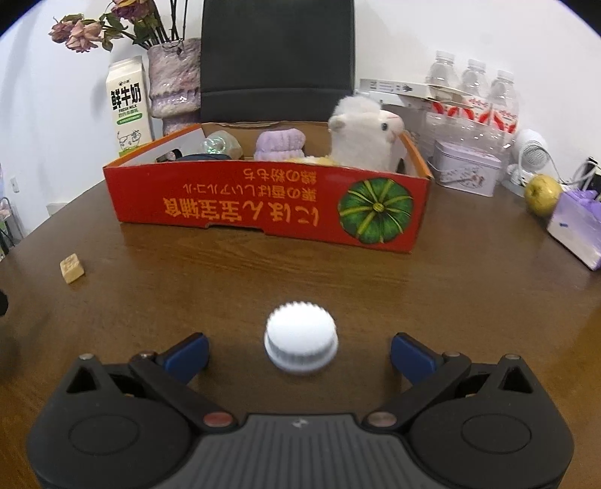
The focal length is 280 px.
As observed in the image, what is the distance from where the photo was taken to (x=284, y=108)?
1.227ft

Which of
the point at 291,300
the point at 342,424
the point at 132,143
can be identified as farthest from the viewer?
the point at 132,143

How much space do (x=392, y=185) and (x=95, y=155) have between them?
2.818 ft

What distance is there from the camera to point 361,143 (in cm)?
21.0

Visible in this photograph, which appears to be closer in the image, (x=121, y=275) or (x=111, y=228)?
(x=121, y=275)

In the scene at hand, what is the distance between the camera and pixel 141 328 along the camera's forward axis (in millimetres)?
162

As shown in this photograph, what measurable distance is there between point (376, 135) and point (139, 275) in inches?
8.97

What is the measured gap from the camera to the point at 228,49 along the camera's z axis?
12.94 inches

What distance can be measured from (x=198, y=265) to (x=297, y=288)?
0.278 feet

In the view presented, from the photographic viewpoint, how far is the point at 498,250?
23.9cm

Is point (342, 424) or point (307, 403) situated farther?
point (307, 403)

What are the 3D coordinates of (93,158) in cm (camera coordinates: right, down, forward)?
(-63.6, -34.5, 62.3)

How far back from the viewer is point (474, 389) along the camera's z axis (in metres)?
0.07

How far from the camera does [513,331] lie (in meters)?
0.16

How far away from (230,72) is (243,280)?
0.36 metres

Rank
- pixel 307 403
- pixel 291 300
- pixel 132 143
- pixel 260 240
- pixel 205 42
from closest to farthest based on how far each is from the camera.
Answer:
pixel 307 403
pixel 291 300
pixel 260 240
pixel 205 42
pixel 132 143

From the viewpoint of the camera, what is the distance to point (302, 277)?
0.668ft

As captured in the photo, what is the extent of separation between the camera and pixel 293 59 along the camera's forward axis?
324mm

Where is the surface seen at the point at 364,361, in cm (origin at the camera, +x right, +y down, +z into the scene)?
(3.5, 5.1, 14.8)

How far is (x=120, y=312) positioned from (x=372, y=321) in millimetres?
178

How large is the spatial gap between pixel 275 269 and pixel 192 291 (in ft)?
0.21

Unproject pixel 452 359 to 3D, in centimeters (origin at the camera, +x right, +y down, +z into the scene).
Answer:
(5.2, 3.0, 8.2)

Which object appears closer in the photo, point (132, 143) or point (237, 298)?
point (237, 298)
